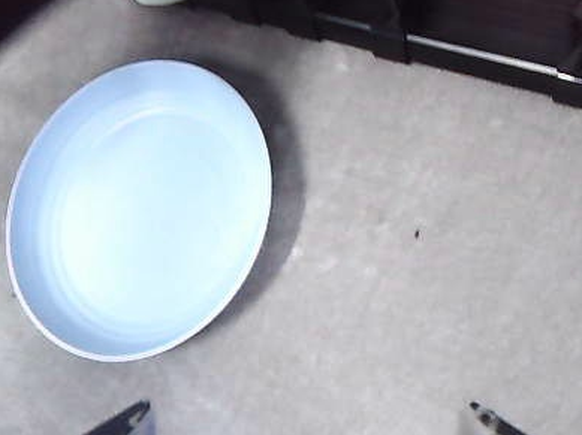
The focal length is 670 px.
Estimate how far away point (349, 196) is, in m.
0.413
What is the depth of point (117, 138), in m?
0.480
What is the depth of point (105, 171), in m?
0.478
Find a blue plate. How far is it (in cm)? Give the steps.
Pixel: (138, 210)
Endpoints: (69, 350), (208, 72)
Span in pixels = sqrt((208 - 69)^2 + (350 - 72)^2) = 311 px
Real span: about 20.1 cm
Depth = focal length * real span / span in pixels = 670 * 20.1 / 311 = 43.3 cm
